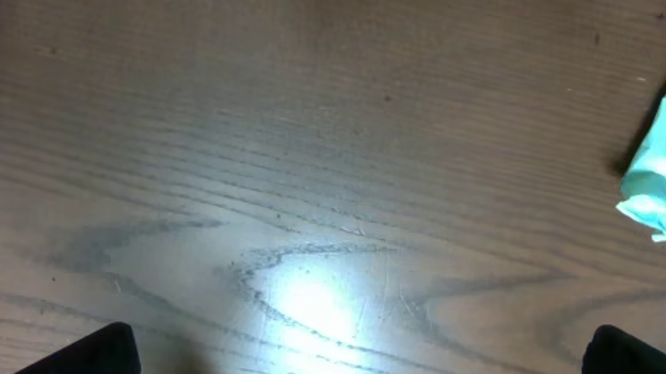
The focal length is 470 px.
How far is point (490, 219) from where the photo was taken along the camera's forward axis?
0.286 metres

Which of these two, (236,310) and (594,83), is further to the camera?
(236,310)

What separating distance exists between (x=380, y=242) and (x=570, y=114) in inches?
5.37

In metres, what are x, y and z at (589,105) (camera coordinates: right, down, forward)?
(0.152, -0.048, 0.269)

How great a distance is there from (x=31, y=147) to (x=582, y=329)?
359 mm

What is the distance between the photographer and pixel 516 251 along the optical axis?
0.959ft

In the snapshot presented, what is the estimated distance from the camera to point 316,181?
0.279 m

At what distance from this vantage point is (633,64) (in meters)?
0.263

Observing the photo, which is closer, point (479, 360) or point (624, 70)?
point (624, 70)

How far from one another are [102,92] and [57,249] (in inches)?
3.93

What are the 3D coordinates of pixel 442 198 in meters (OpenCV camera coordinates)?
(0.067, 0.007, 0.283)

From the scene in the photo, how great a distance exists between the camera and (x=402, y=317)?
304 mm

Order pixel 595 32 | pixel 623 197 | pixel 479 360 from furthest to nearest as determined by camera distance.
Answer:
pixel 479 360 → pixel 623 197 → pixel 595 32

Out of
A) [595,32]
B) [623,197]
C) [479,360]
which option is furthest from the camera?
[479,360]

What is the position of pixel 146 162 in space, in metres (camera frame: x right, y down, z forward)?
(-0.106, -0.014, 0.275)

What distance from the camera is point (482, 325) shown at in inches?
12.02

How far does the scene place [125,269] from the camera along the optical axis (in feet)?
0.961

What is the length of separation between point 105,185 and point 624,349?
27.1 cm

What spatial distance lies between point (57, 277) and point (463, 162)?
0.834ft

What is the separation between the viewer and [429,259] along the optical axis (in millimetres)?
293

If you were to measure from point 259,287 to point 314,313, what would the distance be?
39 millimetres

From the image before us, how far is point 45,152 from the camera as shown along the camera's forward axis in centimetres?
27.3

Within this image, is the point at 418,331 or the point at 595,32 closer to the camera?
the point at 595,32
